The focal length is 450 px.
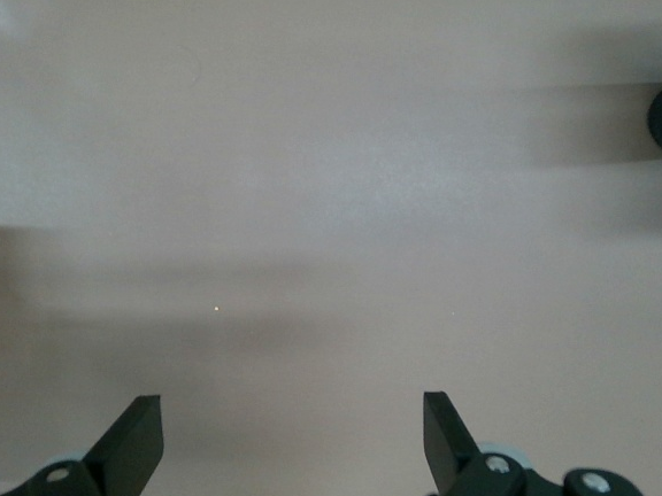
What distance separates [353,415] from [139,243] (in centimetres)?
36.6

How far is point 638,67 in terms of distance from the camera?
1.851 ft

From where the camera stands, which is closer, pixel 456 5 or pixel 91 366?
pixel 456 5

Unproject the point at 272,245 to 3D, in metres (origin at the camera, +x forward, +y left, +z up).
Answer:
(0.584, 0.077, 0.004)

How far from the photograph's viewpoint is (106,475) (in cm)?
11.5

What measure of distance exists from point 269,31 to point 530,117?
35.3 cm

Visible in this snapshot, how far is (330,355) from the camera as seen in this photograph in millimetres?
595

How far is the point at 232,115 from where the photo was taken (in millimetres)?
572

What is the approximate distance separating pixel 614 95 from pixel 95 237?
700 millimetres

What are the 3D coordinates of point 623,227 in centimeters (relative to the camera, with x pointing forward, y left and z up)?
(58.0, -38.0, 2.6)

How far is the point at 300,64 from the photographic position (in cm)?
56.6

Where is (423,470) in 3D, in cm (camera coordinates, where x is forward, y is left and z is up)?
(60.6, -12.5, -30.1)

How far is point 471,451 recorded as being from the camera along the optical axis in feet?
0.378

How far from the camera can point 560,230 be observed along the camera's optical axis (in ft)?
1.904

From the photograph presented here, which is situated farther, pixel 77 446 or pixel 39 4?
pixel 77 446

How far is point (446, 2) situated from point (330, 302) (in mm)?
413

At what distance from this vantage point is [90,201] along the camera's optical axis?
1.907 ft

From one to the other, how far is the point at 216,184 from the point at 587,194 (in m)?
0.482

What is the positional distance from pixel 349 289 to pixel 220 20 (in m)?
0.389

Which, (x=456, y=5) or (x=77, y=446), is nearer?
(x=456, y=5)

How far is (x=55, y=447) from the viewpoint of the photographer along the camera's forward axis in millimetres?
607
